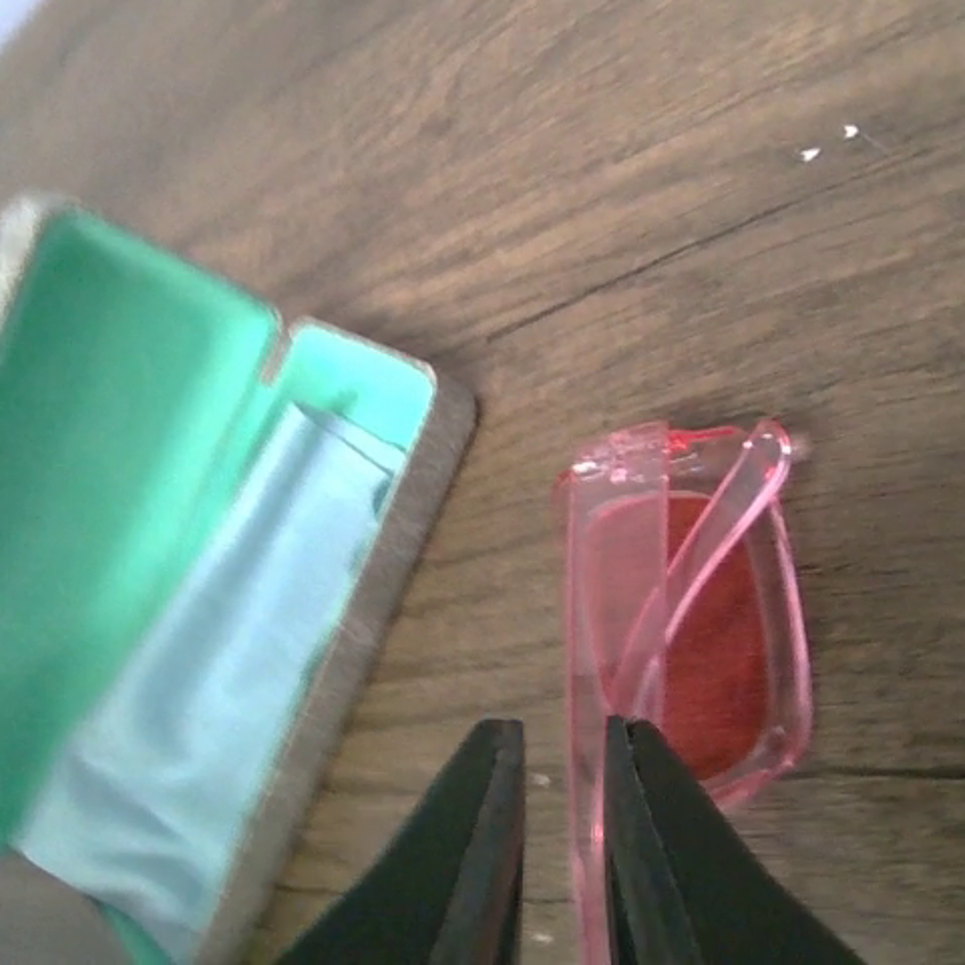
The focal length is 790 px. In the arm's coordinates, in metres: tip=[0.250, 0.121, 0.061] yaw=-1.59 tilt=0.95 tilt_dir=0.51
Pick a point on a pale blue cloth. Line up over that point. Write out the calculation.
Pale blue cloth: pixel (149, 793)
Spot straight below the gripper: (729, 765)
Offset right in the picture ≈ -0.157 m
Offset up in the picture ≈ -0.009 m
Picture right, in the arm's axes = (cos(yaw), sin(yaw)) = (cos(-1.59), sin(-1.59)) = (-0.019, -1.000)
Picture up, in the arm's axes = (-sin(yaw), cos(yaw)) = (1.000, -0.019)
Move = offset right · picture right + offset up · picture up = -0.157 · (-0.019, -1.000) + (-0.009) · (1.000, -0.019) = (-0.006, 0.157) m
New position = tip + move = (0.250, 0.121) + (-0.006, 0.157) = (0.244, 0.278) m
Distance to move = √((-0.006)² + 0.157²) = 0.157 m
Already lined up (within 0.02 m)? 0.157 ≥ 0.02, so no
